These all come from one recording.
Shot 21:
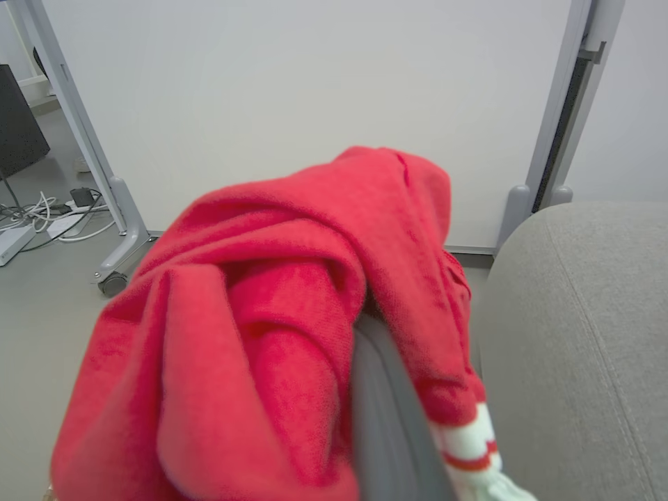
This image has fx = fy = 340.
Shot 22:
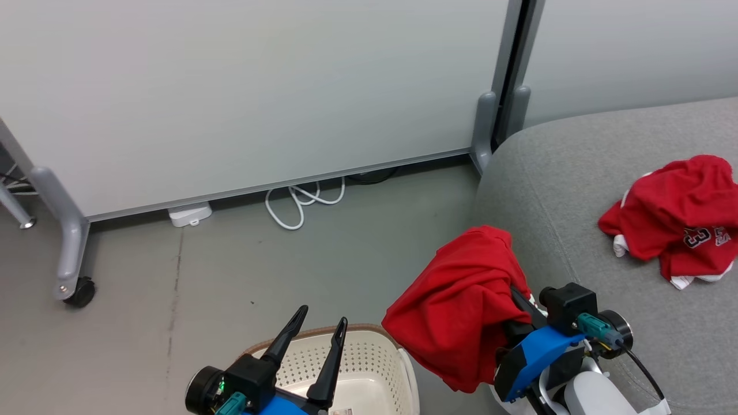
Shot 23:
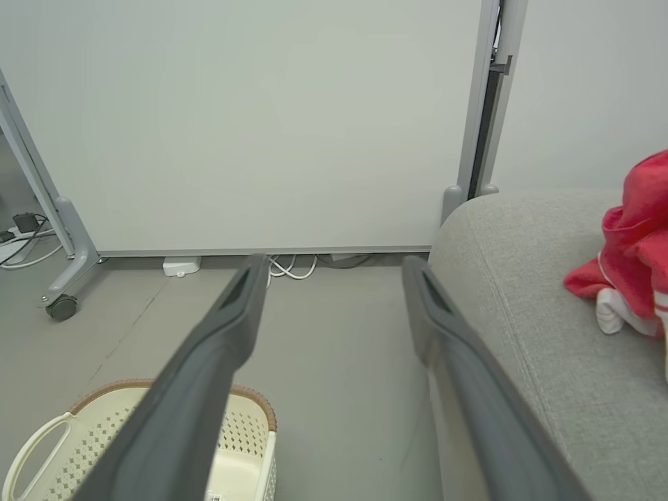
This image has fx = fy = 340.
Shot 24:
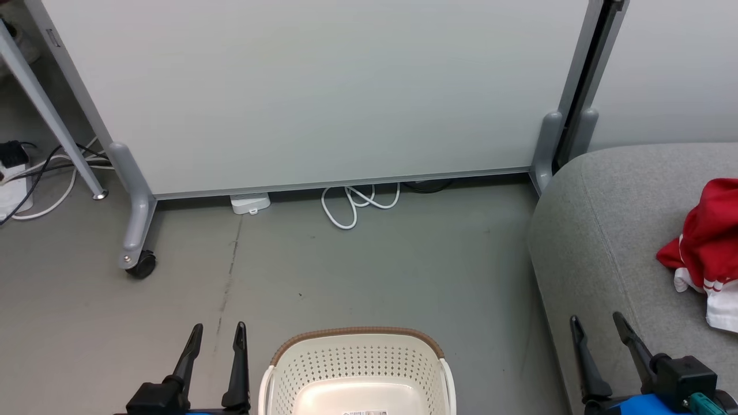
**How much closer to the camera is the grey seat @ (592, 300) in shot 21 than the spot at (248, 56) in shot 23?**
34.0 cm

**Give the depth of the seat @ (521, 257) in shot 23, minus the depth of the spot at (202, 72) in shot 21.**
-31.3 cm

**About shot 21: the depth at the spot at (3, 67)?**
158.9 cm

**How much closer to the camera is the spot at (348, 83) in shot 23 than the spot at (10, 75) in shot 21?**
98.6 cm

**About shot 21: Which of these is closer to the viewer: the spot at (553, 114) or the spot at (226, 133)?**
the spot at (553, 114)

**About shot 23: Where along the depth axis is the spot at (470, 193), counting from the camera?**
78.3 cm

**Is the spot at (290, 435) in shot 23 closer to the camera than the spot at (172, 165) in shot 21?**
yep

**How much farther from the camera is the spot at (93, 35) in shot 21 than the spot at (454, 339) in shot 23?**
57.8 cm

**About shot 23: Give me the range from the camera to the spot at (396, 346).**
69.9 cm

